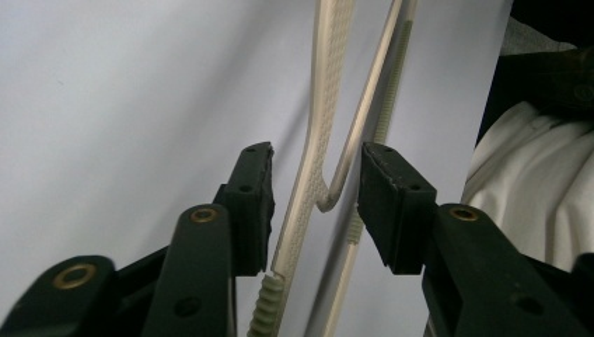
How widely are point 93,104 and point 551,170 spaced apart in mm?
304

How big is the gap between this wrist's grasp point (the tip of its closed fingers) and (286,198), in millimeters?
53

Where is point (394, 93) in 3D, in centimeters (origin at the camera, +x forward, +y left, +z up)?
(19.2, -6.1, 4.8)

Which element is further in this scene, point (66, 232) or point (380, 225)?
point (66, 232)

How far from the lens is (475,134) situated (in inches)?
7.81

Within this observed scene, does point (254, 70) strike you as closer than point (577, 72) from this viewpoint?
Yes

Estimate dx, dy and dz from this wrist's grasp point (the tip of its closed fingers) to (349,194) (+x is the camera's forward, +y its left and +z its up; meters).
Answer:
(0.058, -0.024, -0.019)

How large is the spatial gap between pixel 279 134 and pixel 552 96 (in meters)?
0.272

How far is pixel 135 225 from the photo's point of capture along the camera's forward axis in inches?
5.37

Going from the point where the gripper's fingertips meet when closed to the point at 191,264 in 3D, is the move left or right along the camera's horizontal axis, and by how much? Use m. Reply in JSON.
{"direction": "left", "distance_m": 0.025}

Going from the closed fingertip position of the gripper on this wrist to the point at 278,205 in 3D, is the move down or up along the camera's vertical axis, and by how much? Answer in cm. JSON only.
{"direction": "down", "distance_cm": 2.3}

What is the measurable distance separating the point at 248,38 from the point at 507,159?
222 mm

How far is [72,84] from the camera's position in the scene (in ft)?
0.486

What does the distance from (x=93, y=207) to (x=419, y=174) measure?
0.136 meters

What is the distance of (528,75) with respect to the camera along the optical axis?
28.6 centimetres

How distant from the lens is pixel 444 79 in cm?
20.6

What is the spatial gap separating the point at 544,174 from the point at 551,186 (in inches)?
0.53

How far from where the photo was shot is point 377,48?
18.7cm

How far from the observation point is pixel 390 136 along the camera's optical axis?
0.597 feet

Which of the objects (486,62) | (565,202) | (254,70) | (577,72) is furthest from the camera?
(577,72)

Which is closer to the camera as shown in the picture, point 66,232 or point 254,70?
point 66,232

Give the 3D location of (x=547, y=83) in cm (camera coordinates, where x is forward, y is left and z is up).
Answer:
(27.7, -22.9, 7.8)

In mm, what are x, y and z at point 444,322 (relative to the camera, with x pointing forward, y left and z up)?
(63, -31, -32)

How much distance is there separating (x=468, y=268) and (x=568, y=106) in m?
0.308

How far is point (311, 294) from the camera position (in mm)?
146

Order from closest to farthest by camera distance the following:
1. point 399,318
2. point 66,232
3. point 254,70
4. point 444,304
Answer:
point 444,304
point 66,232
point 399,318
point 254,70

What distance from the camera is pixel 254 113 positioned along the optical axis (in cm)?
16.6
